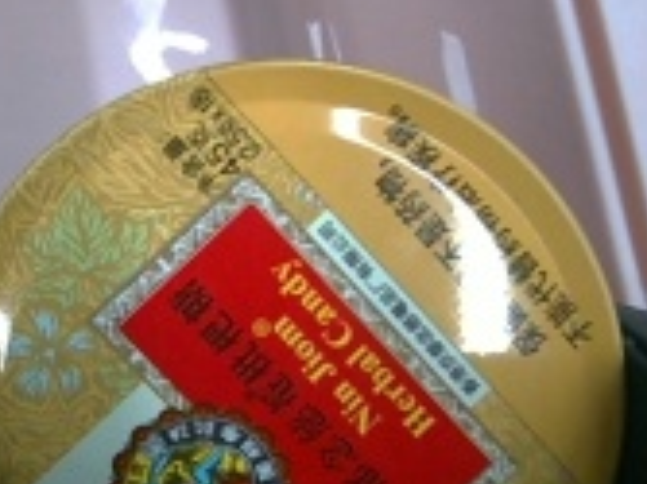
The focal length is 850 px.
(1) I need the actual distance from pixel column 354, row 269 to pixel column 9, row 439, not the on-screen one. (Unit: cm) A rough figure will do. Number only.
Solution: 4
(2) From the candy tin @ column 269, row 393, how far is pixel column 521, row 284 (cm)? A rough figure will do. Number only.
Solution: 3
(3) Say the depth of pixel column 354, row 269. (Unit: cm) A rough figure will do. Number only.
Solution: 8
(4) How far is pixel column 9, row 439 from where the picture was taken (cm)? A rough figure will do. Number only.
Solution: 7
